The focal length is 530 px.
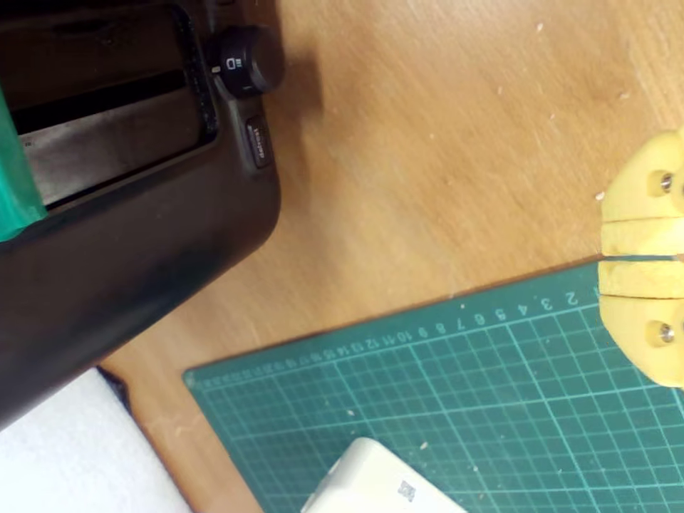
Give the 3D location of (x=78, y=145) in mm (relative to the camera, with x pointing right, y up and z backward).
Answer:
(-108, 45, -213)

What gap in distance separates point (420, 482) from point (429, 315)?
6.20 inches

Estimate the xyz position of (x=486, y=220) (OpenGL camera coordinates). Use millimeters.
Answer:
(88, 22, -330)

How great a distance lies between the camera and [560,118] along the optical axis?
0.29 m

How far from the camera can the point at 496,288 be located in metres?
0.34

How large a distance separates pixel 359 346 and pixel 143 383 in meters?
0.31

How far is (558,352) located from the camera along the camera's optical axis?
34.3 cm

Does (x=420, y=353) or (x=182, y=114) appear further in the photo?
(x=420, y=353)

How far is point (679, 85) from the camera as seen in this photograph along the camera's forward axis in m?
0.26

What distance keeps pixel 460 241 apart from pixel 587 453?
167 millimetres

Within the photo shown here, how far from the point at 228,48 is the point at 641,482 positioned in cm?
36.9

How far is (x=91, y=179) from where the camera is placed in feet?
0.72

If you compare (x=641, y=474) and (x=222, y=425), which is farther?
(x=222, y=425)

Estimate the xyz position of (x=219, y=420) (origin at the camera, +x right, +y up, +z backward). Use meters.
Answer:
(-0.129, -0.173, -0.549)

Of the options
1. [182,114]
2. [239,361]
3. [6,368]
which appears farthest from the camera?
[239,361]

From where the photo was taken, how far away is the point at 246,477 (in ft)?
1.86

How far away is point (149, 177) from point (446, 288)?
208 millimetres

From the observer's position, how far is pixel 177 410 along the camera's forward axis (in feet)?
1.92

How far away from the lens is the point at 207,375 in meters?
0.53

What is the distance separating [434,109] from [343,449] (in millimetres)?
309

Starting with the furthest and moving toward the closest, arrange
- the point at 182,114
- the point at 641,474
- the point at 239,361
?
the point at 239,361
the point at 641,474
the point at 182,114

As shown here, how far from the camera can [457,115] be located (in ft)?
1.03
